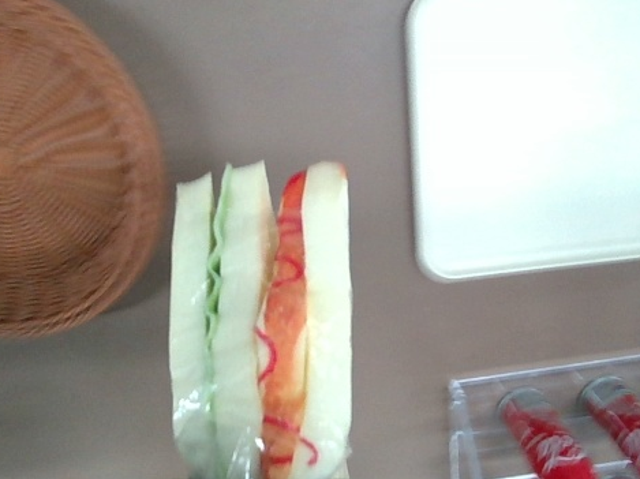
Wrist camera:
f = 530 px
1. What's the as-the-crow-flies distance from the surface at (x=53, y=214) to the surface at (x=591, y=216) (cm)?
50.2cm
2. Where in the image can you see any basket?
(x=6, y=184)
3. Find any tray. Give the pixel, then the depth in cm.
(x=591, y=115), 47.7cm
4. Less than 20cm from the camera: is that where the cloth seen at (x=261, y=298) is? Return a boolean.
not in this picture
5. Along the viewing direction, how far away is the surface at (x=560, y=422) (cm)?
53.4cm
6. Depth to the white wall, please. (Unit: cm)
not in frame
